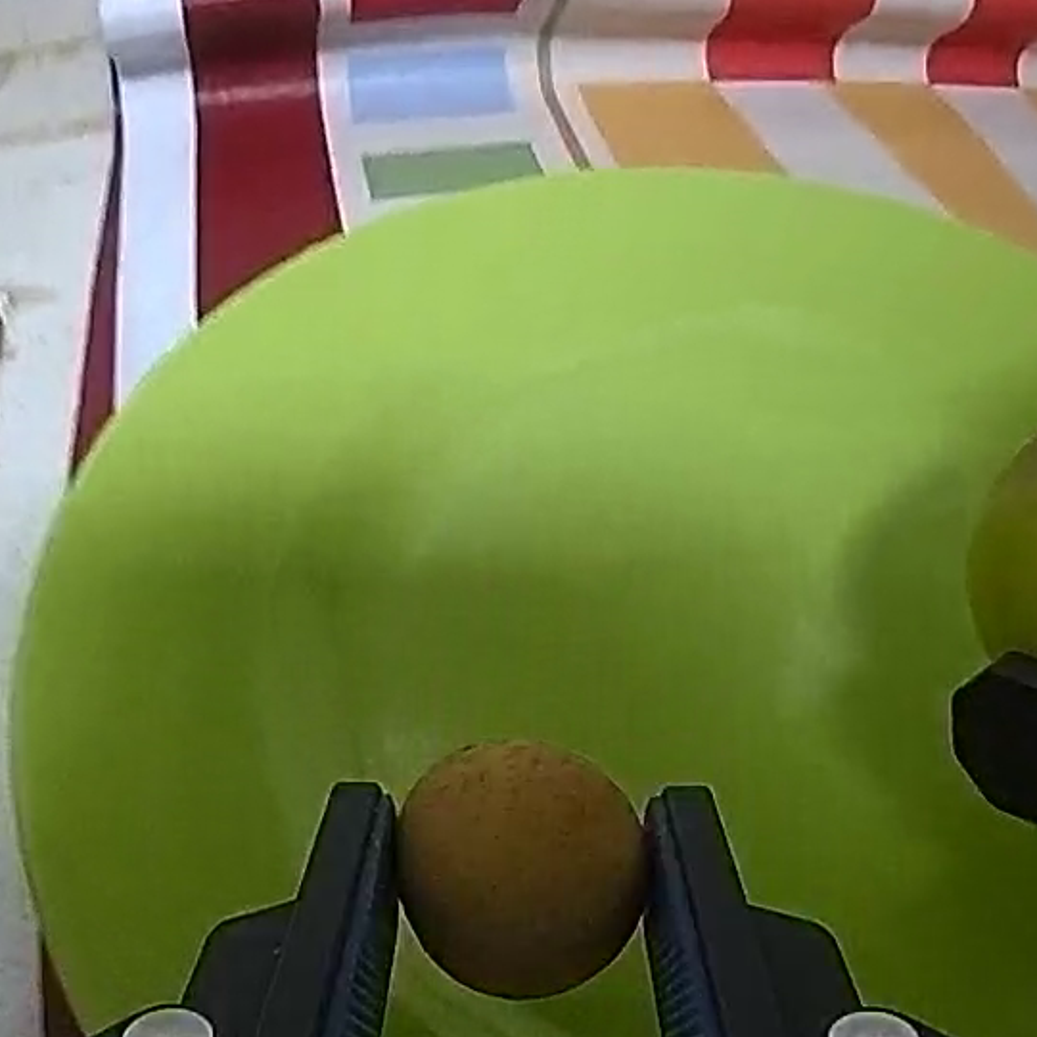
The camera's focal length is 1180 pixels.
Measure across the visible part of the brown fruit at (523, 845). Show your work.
Actual size ≈ 2.6 cm
Edges: (523, 742), (523, 1001)
Size in pixels = 1001 - 742 = 259 px
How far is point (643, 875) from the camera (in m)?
0.113
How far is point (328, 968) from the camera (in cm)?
8.8
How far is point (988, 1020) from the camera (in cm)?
13.5
